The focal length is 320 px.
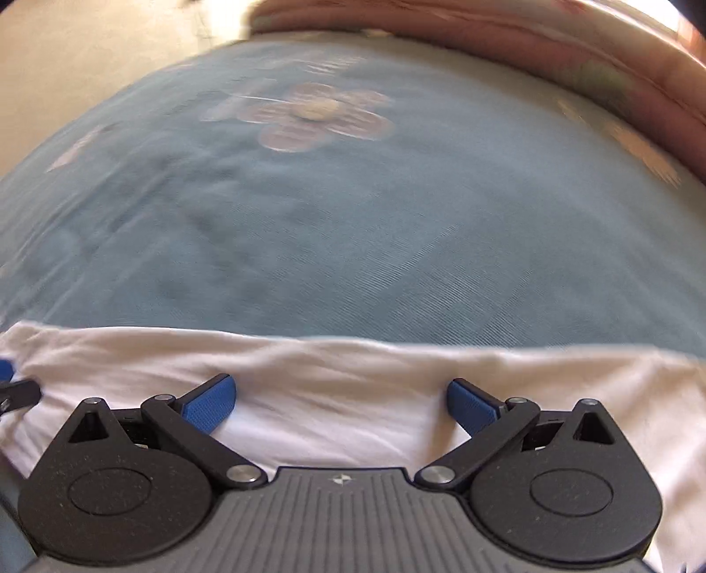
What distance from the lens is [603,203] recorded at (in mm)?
208

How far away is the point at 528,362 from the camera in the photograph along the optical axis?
0.142m

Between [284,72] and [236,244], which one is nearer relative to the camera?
[236,244]

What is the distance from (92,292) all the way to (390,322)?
0.706ft

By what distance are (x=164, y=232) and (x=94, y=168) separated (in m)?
0.240

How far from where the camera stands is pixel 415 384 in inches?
5.53

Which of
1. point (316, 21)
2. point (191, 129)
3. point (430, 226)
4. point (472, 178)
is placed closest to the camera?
point (430, 226)

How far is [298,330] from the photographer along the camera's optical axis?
0.164m

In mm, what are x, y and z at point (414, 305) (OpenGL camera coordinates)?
(37, -2, -167)

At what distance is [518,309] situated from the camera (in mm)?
161

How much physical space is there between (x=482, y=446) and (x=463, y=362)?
0.270 ft

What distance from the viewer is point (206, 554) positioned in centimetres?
3.5

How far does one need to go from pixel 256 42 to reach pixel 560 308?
0.815 meters

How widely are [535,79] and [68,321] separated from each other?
0.691 metres

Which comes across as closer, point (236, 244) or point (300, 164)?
point (236, 244)

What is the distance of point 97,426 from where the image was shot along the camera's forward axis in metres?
0.070

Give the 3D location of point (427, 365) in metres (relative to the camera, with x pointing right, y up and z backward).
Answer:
(0.039, -0.029, -0.144)

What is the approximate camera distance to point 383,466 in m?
0.124

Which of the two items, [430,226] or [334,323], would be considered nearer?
[334,323]

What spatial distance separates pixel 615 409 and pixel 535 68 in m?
0.613

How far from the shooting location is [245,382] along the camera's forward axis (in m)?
0.144

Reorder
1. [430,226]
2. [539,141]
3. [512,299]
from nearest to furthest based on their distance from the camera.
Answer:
[512,299] → [430,226] → [539,141]

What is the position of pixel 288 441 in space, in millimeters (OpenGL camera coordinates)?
(-23, -60, -130)
